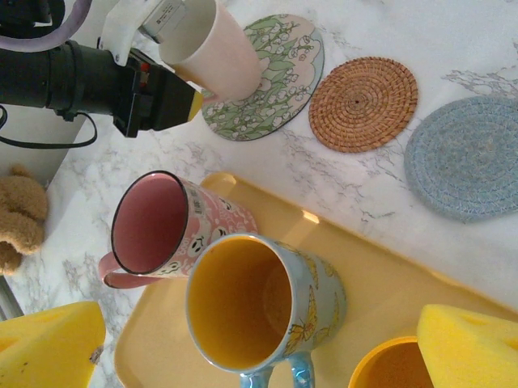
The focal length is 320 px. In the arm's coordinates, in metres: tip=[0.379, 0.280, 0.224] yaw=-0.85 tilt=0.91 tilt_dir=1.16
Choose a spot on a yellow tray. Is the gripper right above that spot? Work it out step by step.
Yellow tray: at (380, 283)
Going straight down, the gripper lands at: (378, 319)
Gap right in the image ≈ 0.006 m
Gap up in the image ≈ 0.028 m
Image right, in the arm's axes = (cos(yaw), sin(yaw)) = (cos(-0.85), sin(-0.85)) = (0.660, -0.751)
Image up, in the arm's axes = (-sin(yaw), cos(yaw)) = (0.751, 0.660)
Move = gap right * image right + gap up * image up = 0.006 * (0.660, -0.751) + 0.028 * (0.751, 0.660) = (0.025, 0.014) m
Target = tip + move = (0.379, 0.280) + (0.025, 0.014) = (0.404, 0.294) m
Distance to move = sqrt(0.025^2 + 0.014^2) = 0.029 m
Lined up (within 0.02 m)? 0.029 >= 0.02, so no
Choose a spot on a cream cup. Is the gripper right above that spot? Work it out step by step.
Cream cup: at (217, 50)
Going straight down, the gripper lands at: (378, 319)
Gap right in the image ≈ -0.104 m
Gap up in the image ≈ 0.243 m
Image right, in the arm's axes = (cos(yaw), sin(yaw)) = (cos(-0.85), sin(-0.85)) = (0.660, -0.751)
Image up, in the arm's axes = (-sin(yaw), cos(yaw)) = (0.751, 0.660)
Move = gap right * image right + gap up * image up = -0.104 * (0.660, -0.751) + 0.243 * (0.751, 0.660) = (0.114, 0.238) m
Target = tip + move = (0.379, 0.280) + (0.114, 0.238) = (0.493, 0.518) m
Distance to move = sqrt(0.114^2 + 0.238^2) = 0.264 m
Lined up (within 0.02 m)? 0.264 >= 0.02, so no
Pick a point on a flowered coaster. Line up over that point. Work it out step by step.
Flowered coaster: at (275, 74)
Going straight down, the gripper lands at: (378, 319)
Gap right in the image ≈ -0.086 m
Gap up in the image ≈ 0.281 m
Image right, in the arm's axes = (cos(yaw), sin(yaw)) = (cos(-0.85), sin(-0.85)) = (0.660, -0.751)
Image up, in the arm's axes = (-sin(yaw), cos(yaw)) = (0.751, 0.660)
Move = gap right * image right + gap up * image up = -0.086 * (0.660, -0.751) + 0.281 * (0.751, 0.660) = (0.154, 0.250) m
Target = tip + move = (0.379, 0.280) + (0.154, 0.250) = (0.533, 0.530) m
Distance to move = sqrt(0.154^2 + 0.250^2) = 0.294 m
Lined up before the move (within 0.02 m)? 0.294 >= 0.02, so no
